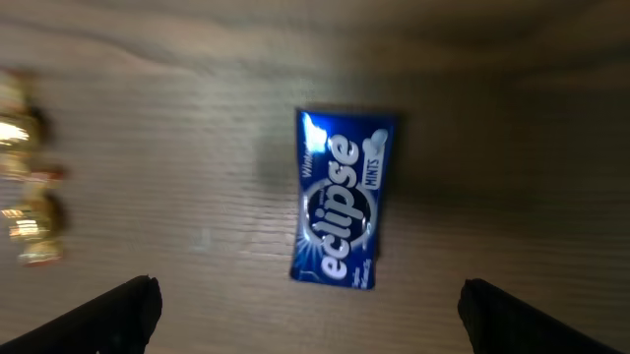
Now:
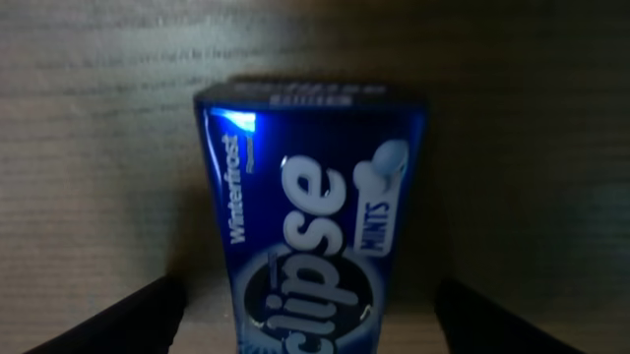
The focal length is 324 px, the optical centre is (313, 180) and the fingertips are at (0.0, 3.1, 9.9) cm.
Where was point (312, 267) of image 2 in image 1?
[341, 193]
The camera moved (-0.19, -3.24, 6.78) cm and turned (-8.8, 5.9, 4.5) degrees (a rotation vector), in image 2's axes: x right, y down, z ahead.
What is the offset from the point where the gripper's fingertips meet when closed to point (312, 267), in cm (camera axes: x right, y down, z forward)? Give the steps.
Match in image 1: (341, 193)
Lens distortion: small
Without the rotation = (341, 193) rotated by (8.8, -5.9, -4.5) degrees = (307, 142)
Shift in y = 142 - 267 = -125 px
Pixels from centre = 142 - 180 = -38 px
Depth = (focal length * move down - pixels from centre * move ahead) / shift = (324 * (-3.24) - (-38) * 6.78) / (-125) = (-1049.76 - (-257.64)) / (-125) = -792.12 / (-125) = 6.3 cm
Right of the camera = (x - centre x) * depth / focal length = (312 - 313) * 6.3 / 324 = 0.0 cm
Down from the camera = (y - centre y) * depth / focal length = (267 - 180) * 6.3 / 324 = 1.7 cm
From the fingertips = (right, down, depth) - fingertips = (0.0, 1.7, 6.3) - (0.0, 3.1, 9.9) = (0.0, -1.4, -3.6) cm
Between the fingers? no
